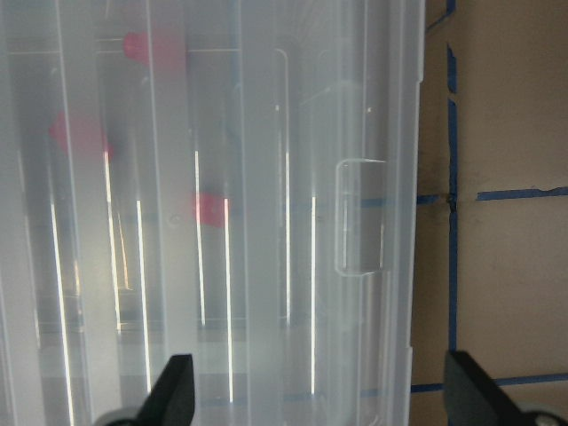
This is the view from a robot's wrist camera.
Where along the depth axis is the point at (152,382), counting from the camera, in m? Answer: roughly 0.365 m
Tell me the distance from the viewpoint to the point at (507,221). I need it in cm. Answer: roughly 48.7 cm
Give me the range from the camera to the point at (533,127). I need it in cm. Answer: roughly 47.2 cm
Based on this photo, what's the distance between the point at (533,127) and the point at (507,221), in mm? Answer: roughly 113 mm
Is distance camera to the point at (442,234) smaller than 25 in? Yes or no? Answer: yes
